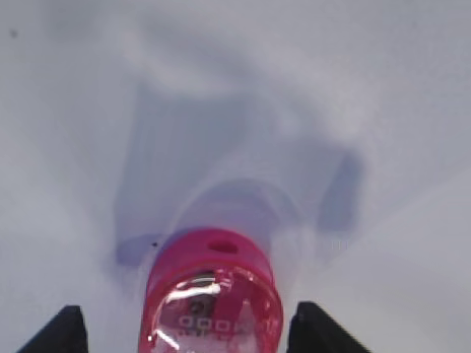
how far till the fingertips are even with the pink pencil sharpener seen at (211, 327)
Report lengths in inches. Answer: 0.2 in
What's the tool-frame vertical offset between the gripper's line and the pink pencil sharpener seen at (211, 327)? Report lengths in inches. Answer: 0.3 in down
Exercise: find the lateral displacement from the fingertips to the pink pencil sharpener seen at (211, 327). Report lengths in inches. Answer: 0.3 in to the right
